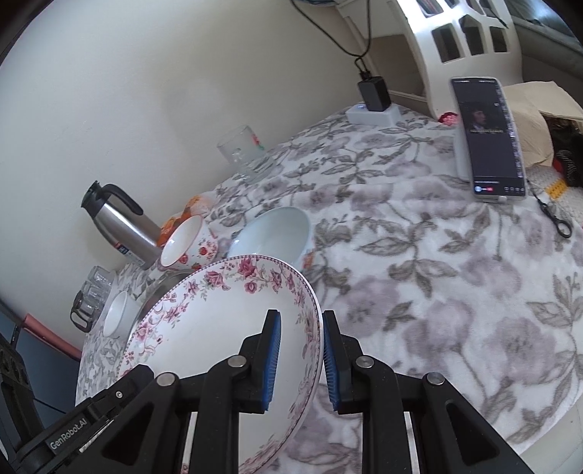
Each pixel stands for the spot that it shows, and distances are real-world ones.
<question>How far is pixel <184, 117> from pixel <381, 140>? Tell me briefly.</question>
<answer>Just about 490 mm.</answer>
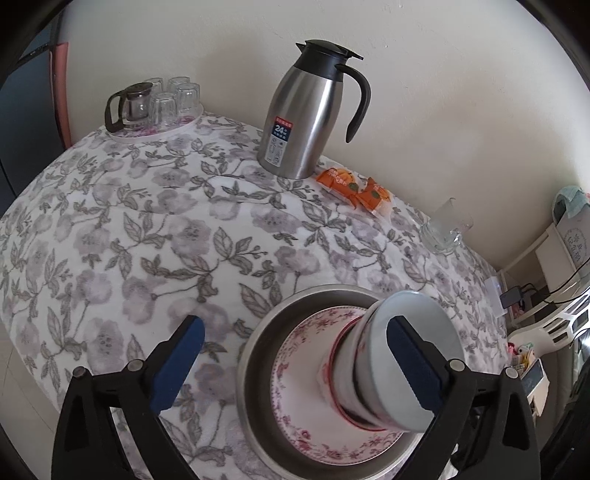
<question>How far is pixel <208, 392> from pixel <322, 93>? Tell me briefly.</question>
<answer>Just about 452 mm.</answer>
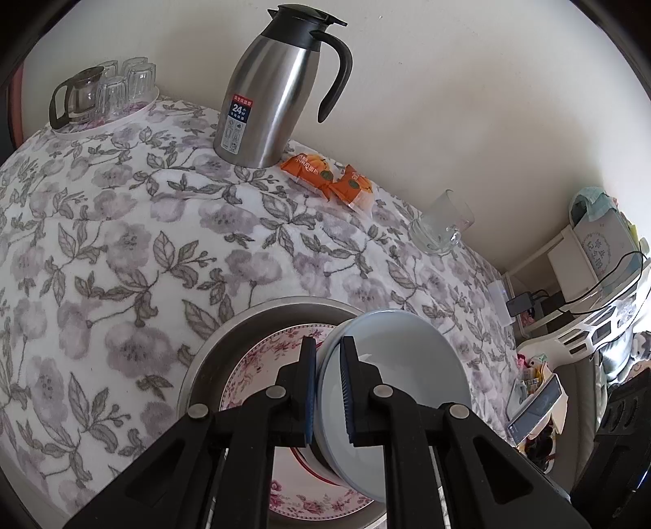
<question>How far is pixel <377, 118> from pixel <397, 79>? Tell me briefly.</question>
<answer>Just about 98 mm.</answer>
